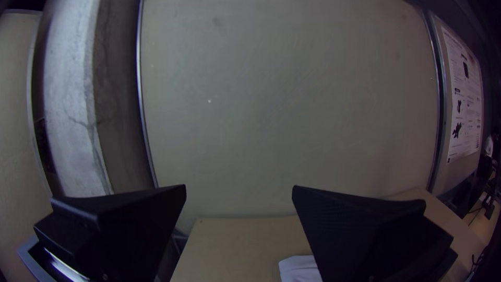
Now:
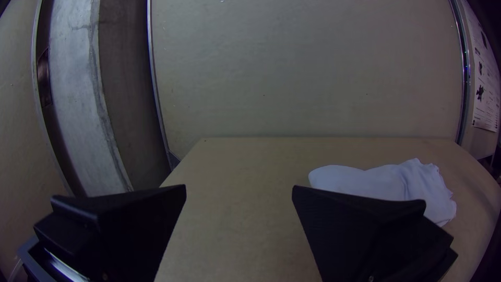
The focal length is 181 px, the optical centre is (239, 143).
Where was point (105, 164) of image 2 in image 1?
hidden
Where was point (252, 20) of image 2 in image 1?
[237, 124]
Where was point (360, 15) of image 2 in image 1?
[336, 107]
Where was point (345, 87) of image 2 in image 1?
[317, 176]
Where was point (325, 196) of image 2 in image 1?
on the gripper
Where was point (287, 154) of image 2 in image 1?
[266, 239]
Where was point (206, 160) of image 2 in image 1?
[207, 246]
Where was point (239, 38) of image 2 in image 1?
[226, 142]
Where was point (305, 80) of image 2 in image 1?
[282, 175]
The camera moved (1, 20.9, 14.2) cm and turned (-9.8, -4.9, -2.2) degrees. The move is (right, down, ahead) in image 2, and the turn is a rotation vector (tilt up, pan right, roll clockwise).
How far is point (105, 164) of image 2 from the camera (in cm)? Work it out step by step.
Same point in image 1: hidden, so can't triangulate
Estimated depth ≈ 50.1 cm
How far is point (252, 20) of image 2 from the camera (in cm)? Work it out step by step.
Same point in image 1: (237, 124)
Lens distortion: too large to triangulate
Estimated depth ≈ 46.0 cm
